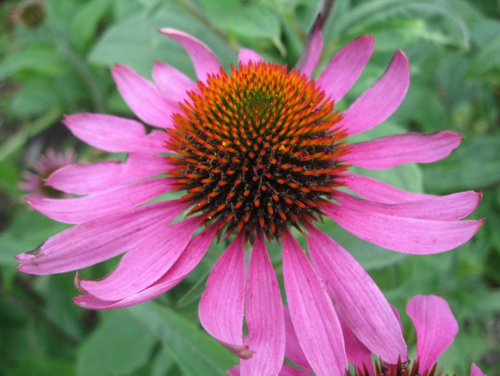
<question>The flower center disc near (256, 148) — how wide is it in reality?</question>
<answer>1.5 in</answer>
